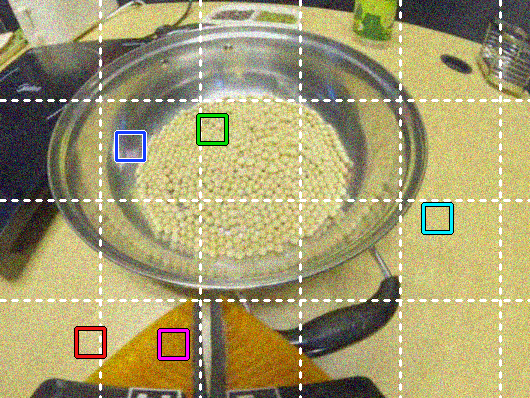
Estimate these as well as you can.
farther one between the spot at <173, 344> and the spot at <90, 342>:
the spot at <90, 342>
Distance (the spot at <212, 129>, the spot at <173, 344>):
210 millimeters
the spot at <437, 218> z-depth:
250 millimeters
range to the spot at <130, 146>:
247 millimeters
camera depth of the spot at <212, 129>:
267 millimeters
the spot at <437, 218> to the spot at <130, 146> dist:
277 millimeters
